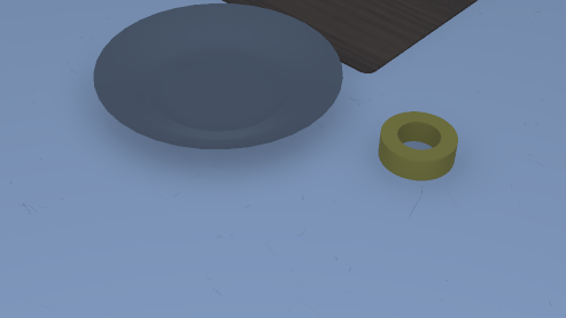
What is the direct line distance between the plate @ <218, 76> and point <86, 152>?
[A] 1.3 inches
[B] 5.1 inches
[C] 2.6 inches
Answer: [B] 5.1 inches
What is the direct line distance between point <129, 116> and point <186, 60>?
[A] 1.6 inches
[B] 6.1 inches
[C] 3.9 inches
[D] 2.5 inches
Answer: [C] 3.9 inches
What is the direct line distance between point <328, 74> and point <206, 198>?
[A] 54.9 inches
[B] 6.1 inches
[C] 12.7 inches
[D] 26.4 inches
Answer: [B] 6.1 inches
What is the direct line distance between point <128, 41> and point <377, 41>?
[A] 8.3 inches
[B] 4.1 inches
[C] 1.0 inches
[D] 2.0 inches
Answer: [A] 8.3 inches
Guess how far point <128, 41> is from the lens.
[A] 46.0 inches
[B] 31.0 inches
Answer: [B] 31.0 inches
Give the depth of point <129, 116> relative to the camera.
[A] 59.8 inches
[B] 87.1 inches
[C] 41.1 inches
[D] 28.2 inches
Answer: [D] 28.2 inches
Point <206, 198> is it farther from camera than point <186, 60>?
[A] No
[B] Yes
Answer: [A] No
